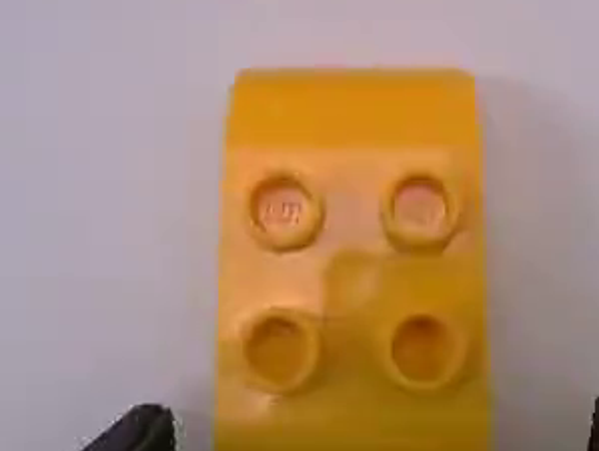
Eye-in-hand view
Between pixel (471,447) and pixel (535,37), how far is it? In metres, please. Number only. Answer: 0.064
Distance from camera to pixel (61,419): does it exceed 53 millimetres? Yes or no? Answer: Yes
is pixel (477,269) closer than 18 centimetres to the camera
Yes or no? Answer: Yes
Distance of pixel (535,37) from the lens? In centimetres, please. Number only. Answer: 11.7
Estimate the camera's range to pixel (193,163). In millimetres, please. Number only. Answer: 119
